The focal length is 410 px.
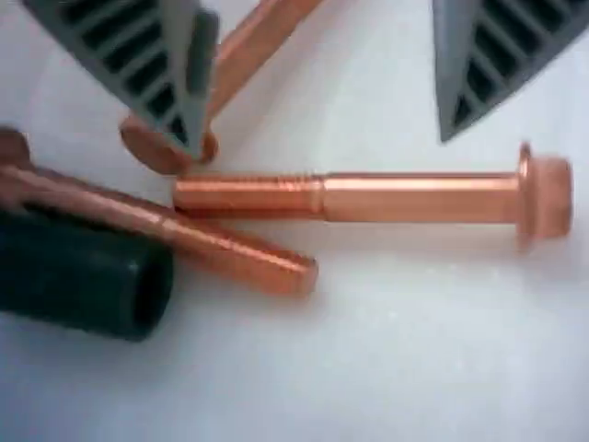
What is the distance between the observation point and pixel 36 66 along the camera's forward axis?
15.8 centimetres

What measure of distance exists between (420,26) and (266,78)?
0.064 meters

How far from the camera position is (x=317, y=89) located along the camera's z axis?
165mm

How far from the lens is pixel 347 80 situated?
6.52 inches

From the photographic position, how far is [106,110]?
6.44 inches

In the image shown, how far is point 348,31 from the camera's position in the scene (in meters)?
0.163

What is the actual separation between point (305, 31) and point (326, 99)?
27mm

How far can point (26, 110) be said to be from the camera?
0.162 metres

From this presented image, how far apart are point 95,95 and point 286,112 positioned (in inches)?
2.94

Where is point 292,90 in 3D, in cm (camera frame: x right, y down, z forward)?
(-0.1, -5.1, 16.4)

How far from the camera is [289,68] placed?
16.2 centimetres

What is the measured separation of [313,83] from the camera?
0.165 m

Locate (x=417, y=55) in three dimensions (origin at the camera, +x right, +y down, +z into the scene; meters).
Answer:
(0.049, -0.066, 0.166)
